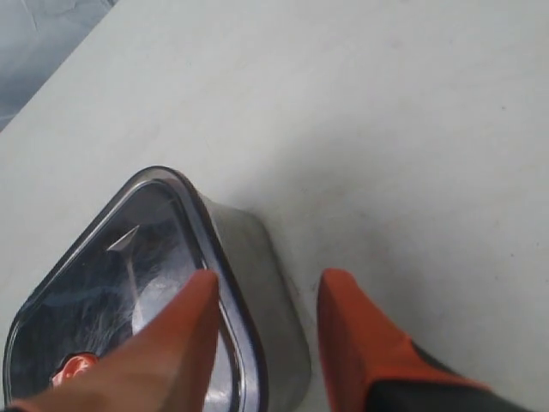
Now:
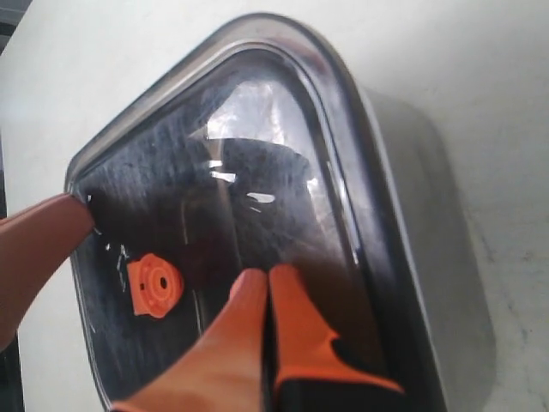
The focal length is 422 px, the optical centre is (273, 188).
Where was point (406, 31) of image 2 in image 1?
[243, 181]
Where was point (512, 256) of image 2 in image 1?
[309, 291]
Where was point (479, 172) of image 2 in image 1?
[287, 249]
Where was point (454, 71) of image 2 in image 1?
[267, 198]
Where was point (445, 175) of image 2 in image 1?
[272, 254]
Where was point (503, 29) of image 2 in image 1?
[284, 176]
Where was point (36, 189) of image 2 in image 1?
out of view
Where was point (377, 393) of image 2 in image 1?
on the gripper
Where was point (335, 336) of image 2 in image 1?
on the gripper
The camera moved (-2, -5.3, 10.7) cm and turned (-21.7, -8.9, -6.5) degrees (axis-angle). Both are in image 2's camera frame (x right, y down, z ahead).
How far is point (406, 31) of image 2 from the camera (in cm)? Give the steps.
Match in image 1: (243, 181)
Lens distortion: small
Corrected for the turn = (243, 181) rotated by (21.7, 8.9, 6.5) degrees = (320, 12)
Shift in x = 320 - 406 = -86 px
Pixels from centre = 320 - 273 = 47 px
Depth = (focal length * move right - pixels from centre * move ahead) / shift = (422 * (-2) - 47 * 10.7) / (-86) = (-844 - 502.9) / (-86) = -1346.9 / (-86) = 15.7 cm
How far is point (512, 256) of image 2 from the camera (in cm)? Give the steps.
Match in image 1: (309, 291)
Lens distortion: small
Corrected for the turn = (309, 291) rotated by (21.7, 8.9, 6.5) degrees = (373, 137)
Shift in x = 373 - 512 = -139 px
Pixels from centre = 373 - 273 = 100 px
Depth = (focal length * move right - pixels from centre * move ahead) / shift = (422 * (-2) - 100 * 10.7) / (-139) = (-844 - 1070) / (-139) = -1914 / (-139) = 13.8 cm
